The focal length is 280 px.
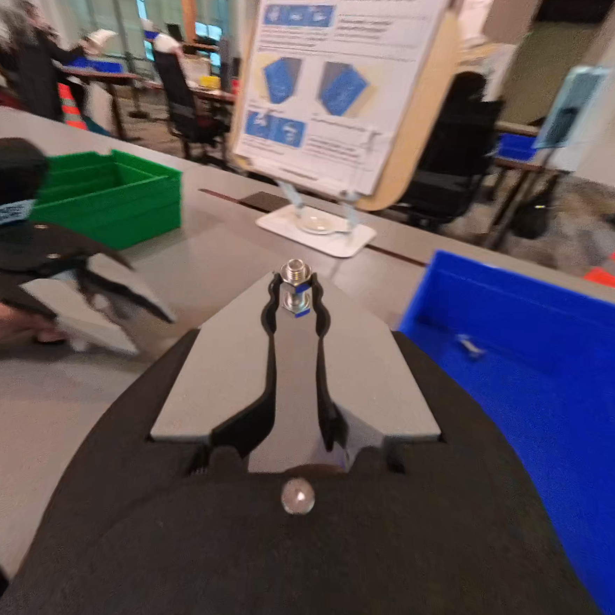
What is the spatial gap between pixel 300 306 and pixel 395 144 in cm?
34.6

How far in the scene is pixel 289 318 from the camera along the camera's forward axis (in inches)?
15.29

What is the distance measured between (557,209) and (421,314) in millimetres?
4492

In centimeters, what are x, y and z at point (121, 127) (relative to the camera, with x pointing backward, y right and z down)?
(-369.7, -256.0, -246.2)

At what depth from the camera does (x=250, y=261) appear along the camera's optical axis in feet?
1.59

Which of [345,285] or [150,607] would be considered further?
[345,285]

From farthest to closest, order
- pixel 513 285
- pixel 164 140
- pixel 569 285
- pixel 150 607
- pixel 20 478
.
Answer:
pixel 164 140 → pixel 569 285 → pixel 513 285 → pixel 20 478 → pixel 150 607

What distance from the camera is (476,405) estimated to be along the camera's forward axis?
0.239 feet

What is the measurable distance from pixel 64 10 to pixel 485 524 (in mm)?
8277

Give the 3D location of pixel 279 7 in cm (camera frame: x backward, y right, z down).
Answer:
(-41.5, -4.5, -45.4)

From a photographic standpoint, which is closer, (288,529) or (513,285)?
(288,529)

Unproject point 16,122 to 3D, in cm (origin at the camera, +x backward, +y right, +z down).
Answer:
(-103.5, -113.8, -72.1)

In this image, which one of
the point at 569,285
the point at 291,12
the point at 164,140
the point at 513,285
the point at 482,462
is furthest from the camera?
the point at 164,140

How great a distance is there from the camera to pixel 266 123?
47.3 cm

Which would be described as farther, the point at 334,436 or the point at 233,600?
the point at 334,436

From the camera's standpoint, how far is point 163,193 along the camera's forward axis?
47.7cm

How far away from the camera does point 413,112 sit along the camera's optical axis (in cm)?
37.1

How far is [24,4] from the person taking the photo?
285.7 centimetres

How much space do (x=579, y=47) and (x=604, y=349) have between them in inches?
294.92

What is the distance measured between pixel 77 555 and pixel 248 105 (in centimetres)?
59.3

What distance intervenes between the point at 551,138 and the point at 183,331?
1864 millimetres

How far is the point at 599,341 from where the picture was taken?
33.7cm

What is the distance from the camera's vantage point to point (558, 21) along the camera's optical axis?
479.2 cm
